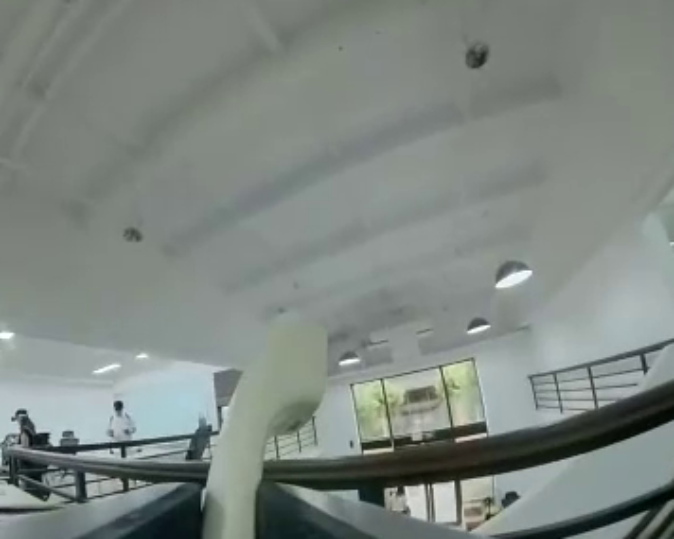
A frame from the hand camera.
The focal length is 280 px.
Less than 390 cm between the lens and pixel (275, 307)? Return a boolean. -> False
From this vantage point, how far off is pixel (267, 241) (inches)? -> Roughly 179.9 in
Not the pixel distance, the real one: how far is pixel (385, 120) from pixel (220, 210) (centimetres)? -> Roughly 231.1 cm
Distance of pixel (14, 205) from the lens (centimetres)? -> Roughly 197.2 cm
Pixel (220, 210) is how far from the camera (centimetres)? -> Roughly 373.9 cm
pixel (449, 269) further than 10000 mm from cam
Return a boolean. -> False
